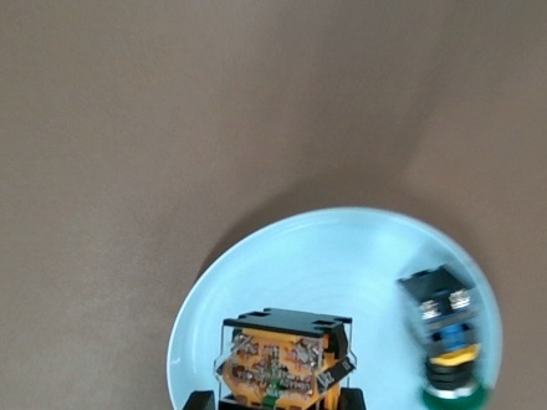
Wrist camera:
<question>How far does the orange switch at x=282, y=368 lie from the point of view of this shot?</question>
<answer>Close to 14 cm.</answer>
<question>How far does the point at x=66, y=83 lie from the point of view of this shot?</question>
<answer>Close to 24 cm.</answer>
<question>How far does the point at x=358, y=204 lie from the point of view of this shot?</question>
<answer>Close to 26 cm.</answer>
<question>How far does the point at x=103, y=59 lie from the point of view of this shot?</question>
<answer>Close to 23 cm.</answer>
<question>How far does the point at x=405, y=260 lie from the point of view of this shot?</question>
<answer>Close to 26 cm.</answer>
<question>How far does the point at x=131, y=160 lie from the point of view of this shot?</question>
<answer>Close to 25 cm.</answer>
